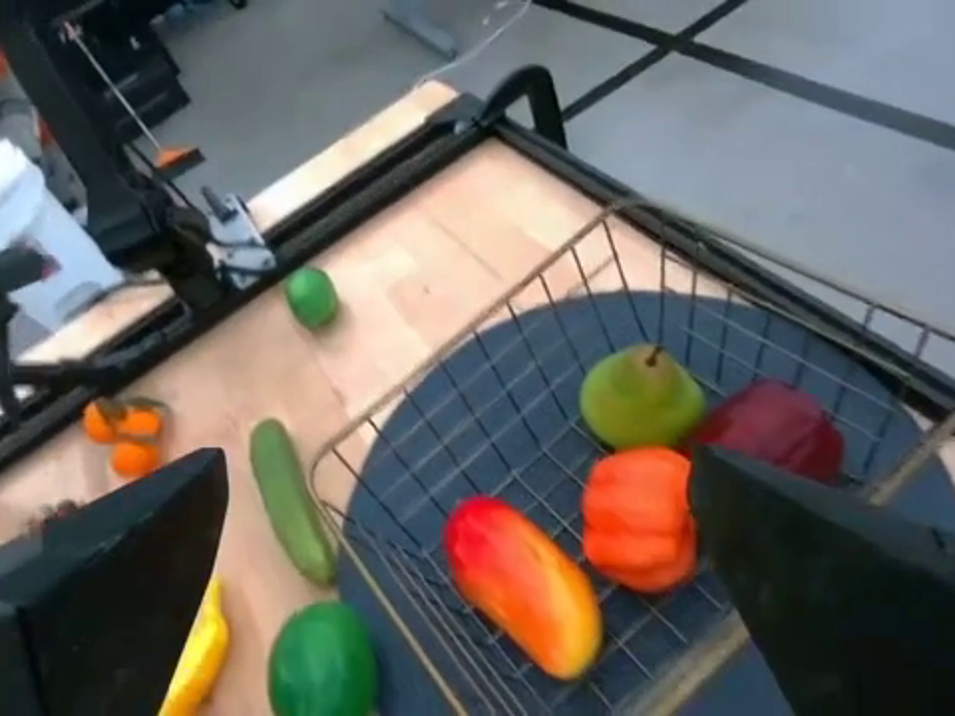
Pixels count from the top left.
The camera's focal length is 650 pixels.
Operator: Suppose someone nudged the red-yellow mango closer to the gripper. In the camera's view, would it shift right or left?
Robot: left
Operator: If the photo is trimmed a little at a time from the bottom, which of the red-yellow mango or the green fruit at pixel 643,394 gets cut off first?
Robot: the red-yellow mango
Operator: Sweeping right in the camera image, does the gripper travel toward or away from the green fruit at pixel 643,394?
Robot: toward
